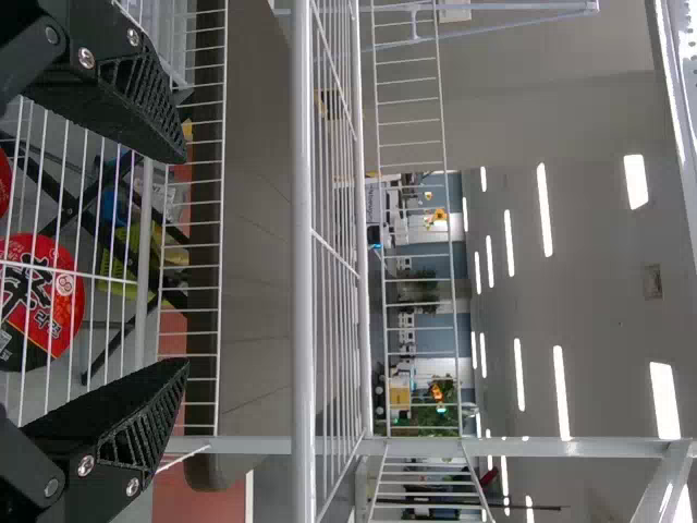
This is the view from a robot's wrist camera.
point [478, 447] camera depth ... 17.3 inches
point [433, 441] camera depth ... 18.0 inches
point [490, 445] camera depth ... 17.4 inches
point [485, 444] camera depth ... 17.5 inches
